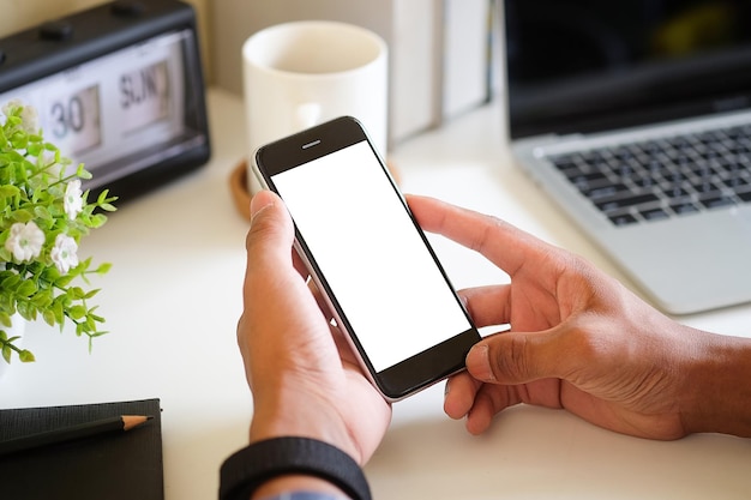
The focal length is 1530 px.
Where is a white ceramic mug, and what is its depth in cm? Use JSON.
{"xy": [313, 80], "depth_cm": 81.6}
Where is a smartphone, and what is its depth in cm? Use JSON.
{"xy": [370, 255], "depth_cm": 71.9}
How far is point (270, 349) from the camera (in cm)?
65.3
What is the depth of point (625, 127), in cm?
93.8
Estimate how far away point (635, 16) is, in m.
0.923
